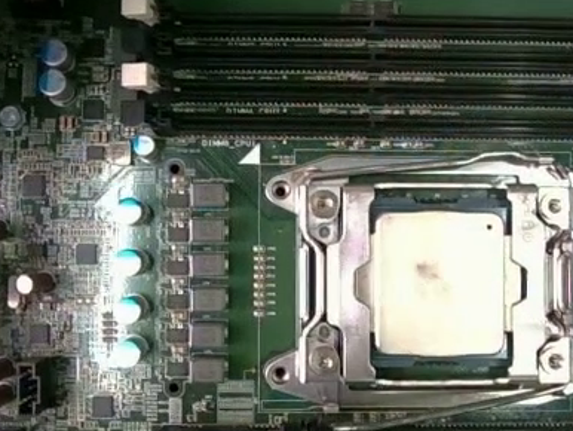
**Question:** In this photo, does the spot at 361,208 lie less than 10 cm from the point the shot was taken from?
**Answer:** nope

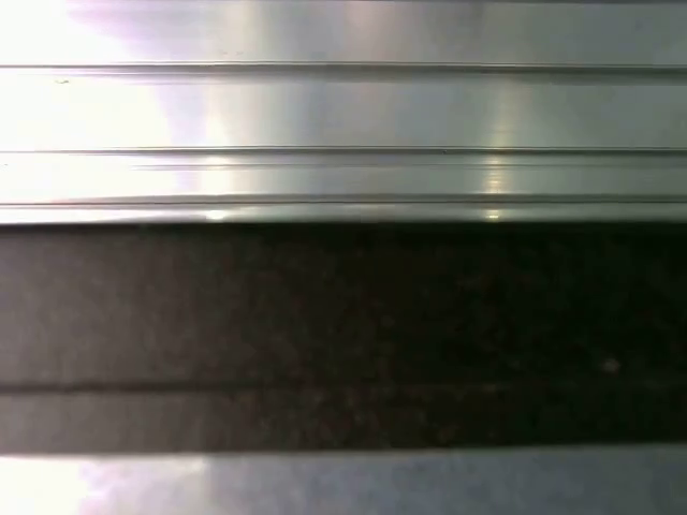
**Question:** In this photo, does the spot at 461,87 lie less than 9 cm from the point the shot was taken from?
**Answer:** nope

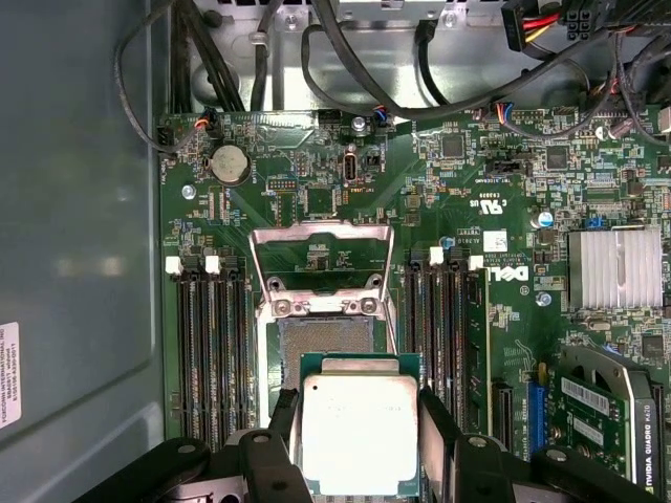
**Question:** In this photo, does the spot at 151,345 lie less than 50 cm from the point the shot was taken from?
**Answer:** yep

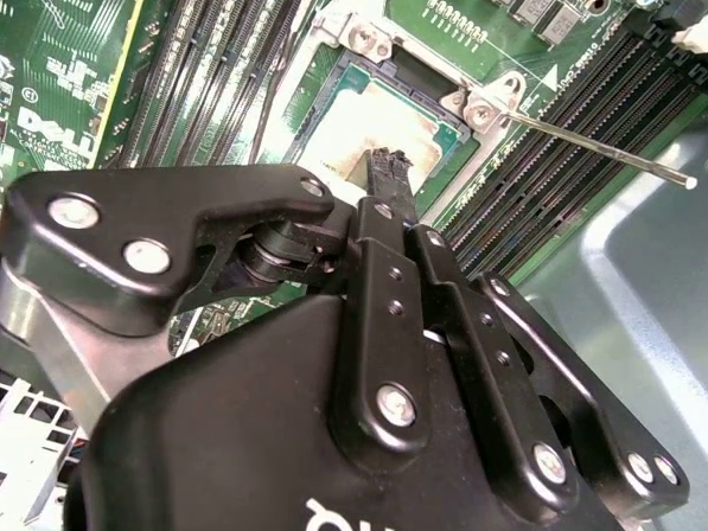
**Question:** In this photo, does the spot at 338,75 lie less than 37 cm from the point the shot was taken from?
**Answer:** yep

